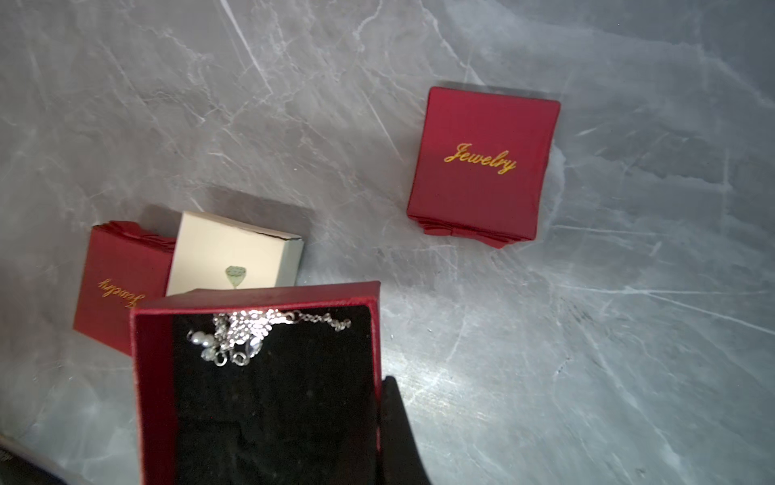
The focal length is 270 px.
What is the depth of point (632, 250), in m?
0.18
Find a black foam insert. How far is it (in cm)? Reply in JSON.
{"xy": [264, 416], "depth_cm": 9.8}
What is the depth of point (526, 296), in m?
0.20
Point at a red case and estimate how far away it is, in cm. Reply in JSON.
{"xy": [474, 199], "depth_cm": 18.3}
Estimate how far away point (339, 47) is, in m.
0.22
